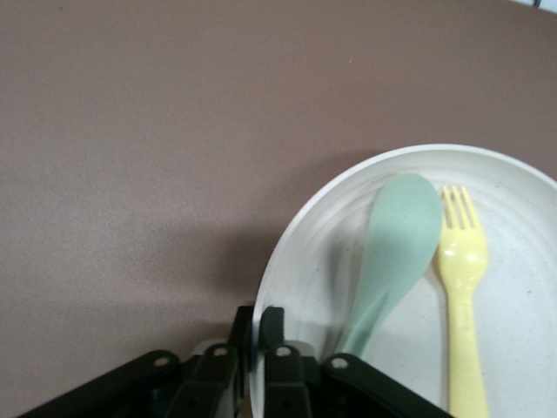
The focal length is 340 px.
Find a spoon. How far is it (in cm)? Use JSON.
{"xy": [406, 211], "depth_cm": 17.3}
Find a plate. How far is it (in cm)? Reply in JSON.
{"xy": [310, 278], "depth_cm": 17.1}
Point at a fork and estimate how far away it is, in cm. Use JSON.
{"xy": [463, 257], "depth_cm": 17.8}
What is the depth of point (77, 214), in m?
0.167
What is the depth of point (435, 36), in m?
0.206
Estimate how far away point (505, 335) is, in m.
0.182
